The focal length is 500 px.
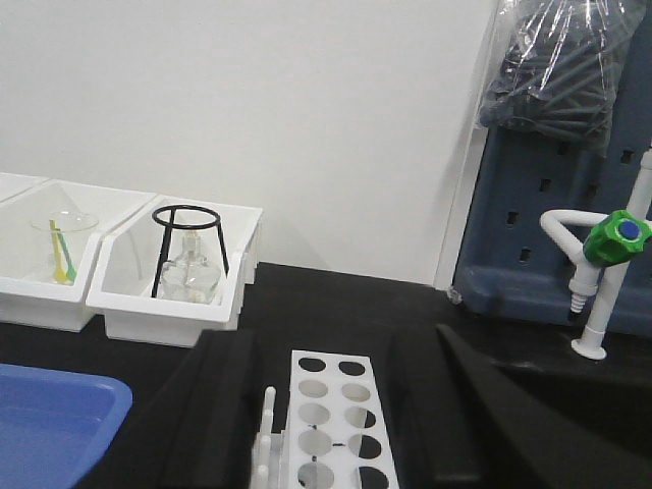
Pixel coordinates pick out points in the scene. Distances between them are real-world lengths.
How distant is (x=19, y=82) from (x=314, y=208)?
0.477 metres

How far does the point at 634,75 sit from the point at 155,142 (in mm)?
686

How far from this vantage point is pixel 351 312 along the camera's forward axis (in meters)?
0.714

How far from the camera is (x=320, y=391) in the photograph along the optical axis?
15.34 inches

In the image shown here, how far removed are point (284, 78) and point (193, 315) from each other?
1.242ft

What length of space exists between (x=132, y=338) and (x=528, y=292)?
540 millimetres

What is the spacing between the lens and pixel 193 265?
637 millimetres

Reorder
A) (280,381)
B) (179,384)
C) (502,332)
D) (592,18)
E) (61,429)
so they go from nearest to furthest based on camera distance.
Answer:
(179,384)
(61,429)
(280,381)
(592,18)
(502,332)

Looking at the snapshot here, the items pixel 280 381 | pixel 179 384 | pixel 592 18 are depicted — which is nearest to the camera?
pixel 179 384

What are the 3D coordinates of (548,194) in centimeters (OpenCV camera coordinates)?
(32.7, -5.6, 74.9)

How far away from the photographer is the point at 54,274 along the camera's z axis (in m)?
0.653

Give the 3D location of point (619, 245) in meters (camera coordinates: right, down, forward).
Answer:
(0.253, 0.011, 0.440)

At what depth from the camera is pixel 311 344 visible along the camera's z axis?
2.040 feet

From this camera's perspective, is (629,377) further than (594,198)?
No

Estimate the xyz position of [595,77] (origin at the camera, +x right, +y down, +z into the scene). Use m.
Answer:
(0.339, -0.195, 0.643)

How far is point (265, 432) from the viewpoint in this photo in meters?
0.395

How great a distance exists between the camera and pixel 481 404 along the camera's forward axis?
7.9 centimetres

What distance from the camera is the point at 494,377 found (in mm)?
86

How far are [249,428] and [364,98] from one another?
693 mm

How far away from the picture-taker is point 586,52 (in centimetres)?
63.8

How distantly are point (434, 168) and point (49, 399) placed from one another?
577 millimetres

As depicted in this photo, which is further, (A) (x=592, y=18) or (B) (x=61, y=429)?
(A) (x=592, y=18)

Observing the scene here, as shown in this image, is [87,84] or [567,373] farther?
[87,84]
